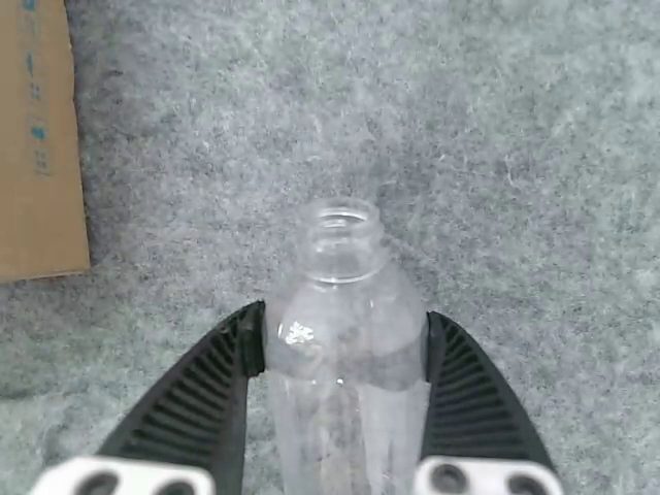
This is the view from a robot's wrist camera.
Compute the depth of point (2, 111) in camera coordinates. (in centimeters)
That's 14.2 cm.
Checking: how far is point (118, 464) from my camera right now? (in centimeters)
The camera is 7.4 cm from point (118, 464).
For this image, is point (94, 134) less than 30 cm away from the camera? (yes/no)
yes
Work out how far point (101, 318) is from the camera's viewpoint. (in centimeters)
19.6 cm.
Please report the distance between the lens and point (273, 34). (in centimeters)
That's 20.1 cm.
